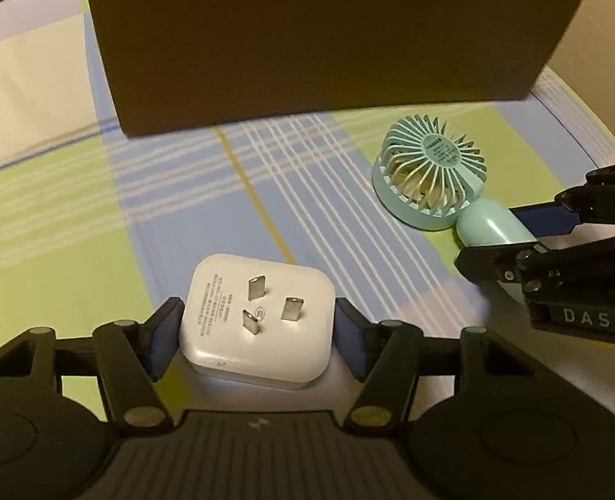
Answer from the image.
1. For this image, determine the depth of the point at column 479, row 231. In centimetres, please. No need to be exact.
The point at column 479, row 231 sits about 19 cm away.
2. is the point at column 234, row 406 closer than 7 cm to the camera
nope
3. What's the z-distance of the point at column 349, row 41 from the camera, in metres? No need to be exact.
That's 0.20 m.
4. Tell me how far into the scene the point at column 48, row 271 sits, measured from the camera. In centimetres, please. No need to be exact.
It's 17 cm away.
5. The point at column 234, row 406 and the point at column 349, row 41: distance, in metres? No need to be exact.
I get 0.20 m.
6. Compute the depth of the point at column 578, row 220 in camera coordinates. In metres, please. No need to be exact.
Close to 0.17 m.
